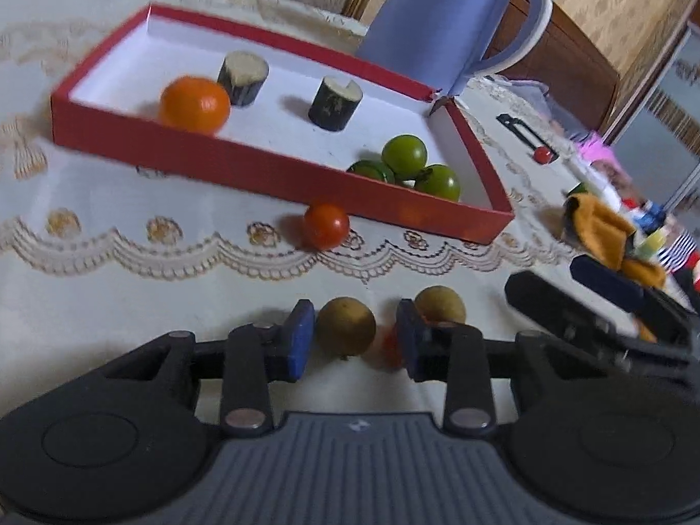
Query: If the small orange fruit seen at (193, 102) and the red tomato seen at (324, 221) got mixed up and traded places, where would the small orange fruit seen at (193, 102) sit relative to the red tomato seen at (324, 221) afterward, right or left?
A. right
B. left
Result: A.
Query: If the camera were centred on the small brown round fruit seen at (344, 327) and should pan to centre the small orange fruit seen at (193, 102), which pan direction would be an error, right or left?
A. right
B. left
Result: A.
